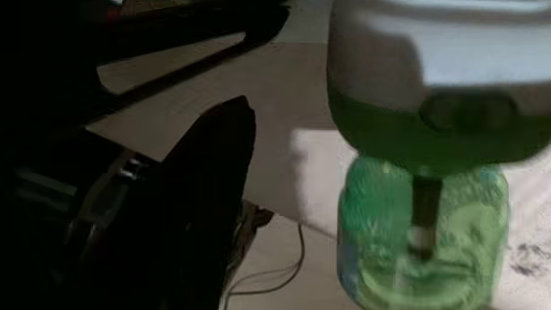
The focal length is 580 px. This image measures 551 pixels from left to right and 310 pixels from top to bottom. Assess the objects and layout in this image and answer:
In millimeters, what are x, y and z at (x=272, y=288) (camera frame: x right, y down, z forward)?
(-3, 285, 1267)

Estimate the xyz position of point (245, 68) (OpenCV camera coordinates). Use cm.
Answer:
(-1.0, -3.2, 22.1)

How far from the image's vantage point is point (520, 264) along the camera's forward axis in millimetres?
269

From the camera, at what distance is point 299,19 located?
180 mm

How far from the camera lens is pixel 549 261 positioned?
0.878 feet

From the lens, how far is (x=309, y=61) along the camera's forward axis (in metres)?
0.218

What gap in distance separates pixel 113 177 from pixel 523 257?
67.4 centimetres

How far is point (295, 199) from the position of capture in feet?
0.837

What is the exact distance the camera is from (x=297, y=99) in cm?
22.8

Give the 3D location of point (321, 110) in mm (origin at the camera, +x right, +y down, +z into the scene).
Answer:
(18, -18, 230)

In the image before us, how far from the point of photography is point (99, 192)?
847 millimetres

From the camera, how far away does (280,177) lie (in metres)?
0.249

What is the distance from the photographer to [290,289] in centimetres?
126.0
